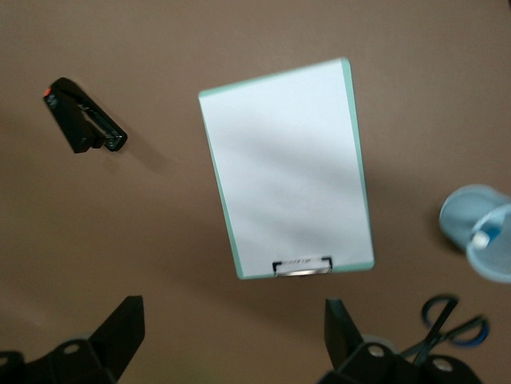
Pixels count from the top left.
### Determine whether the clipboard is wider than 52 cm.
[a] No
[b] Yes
[a] No

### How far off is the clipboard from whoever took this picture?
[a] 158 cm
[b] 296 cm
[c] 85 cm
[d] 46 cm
[d] 46 cm

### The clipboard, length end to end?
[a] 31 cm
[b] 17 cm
[a] 31 cm

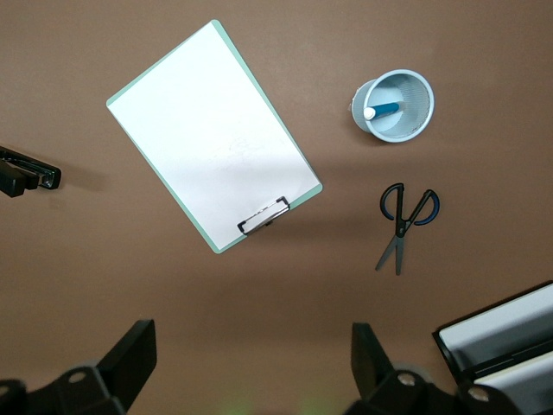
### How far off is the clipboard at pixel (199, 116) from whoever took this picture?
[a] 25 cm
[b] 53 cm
[b] 53 cm

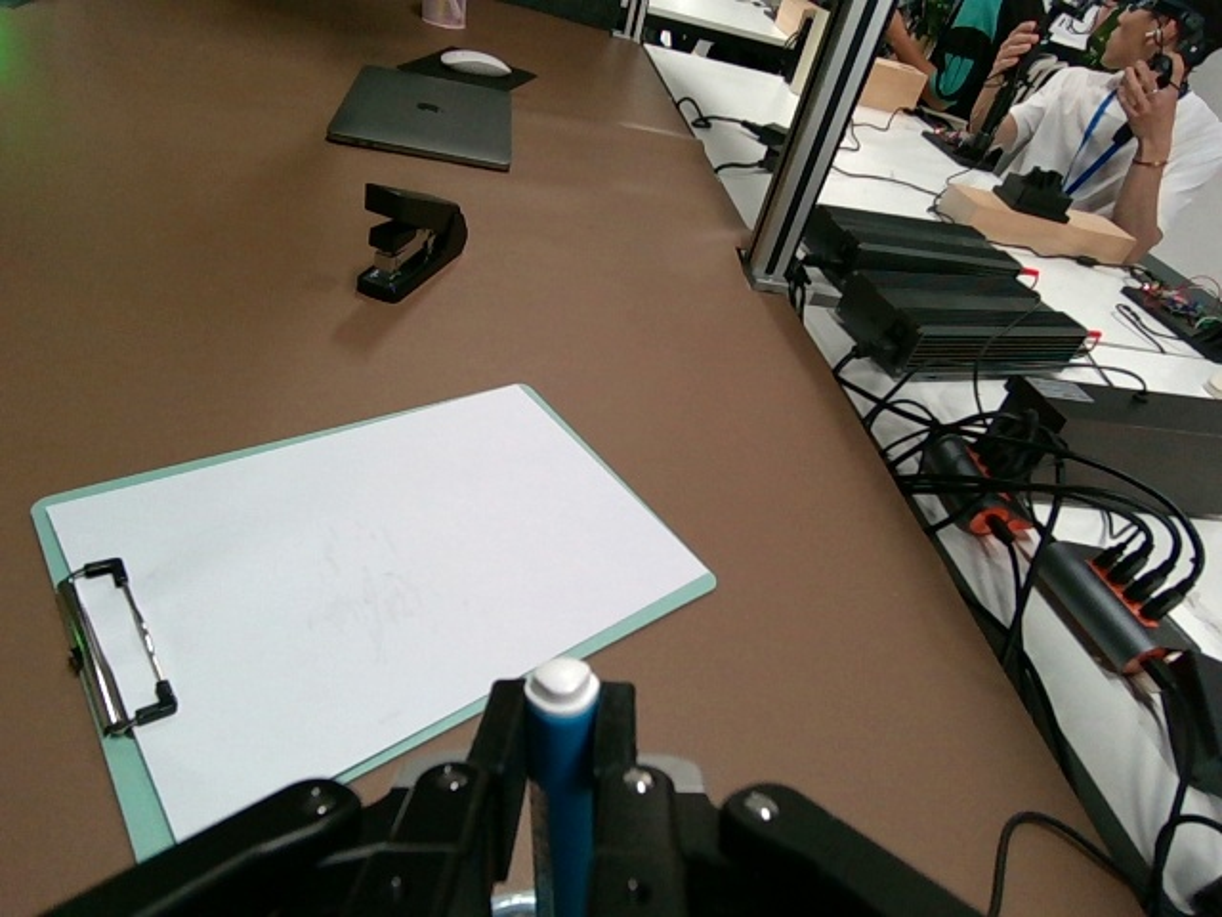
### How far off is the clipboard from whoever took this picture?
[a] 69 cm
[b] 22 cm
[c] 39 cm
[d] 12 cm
[c] 39 cm

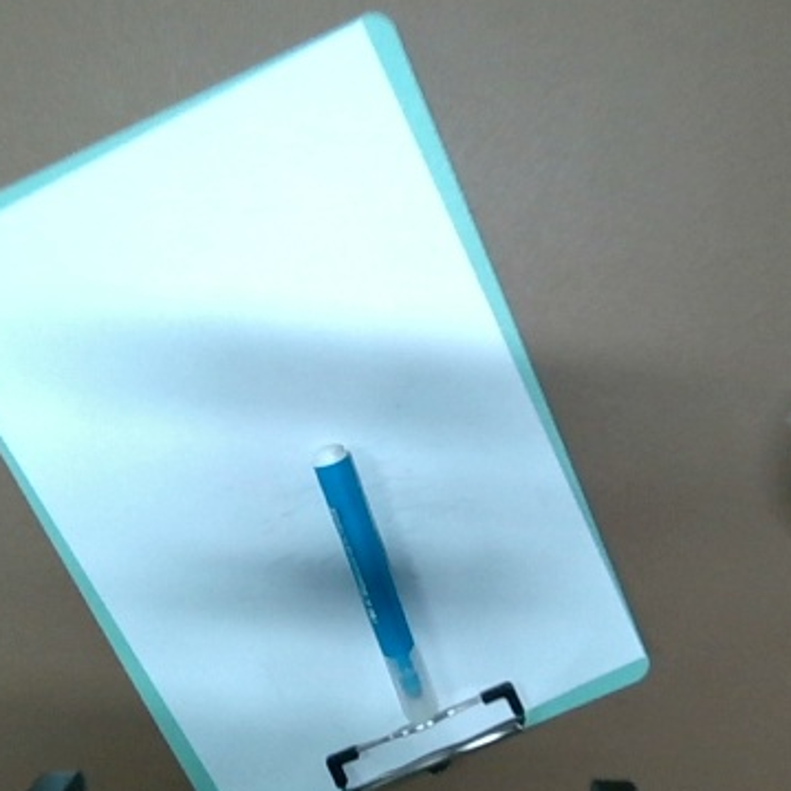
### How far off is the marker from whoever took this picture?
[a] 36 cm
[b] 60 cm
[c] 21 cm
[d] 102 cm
[a] 36 cm

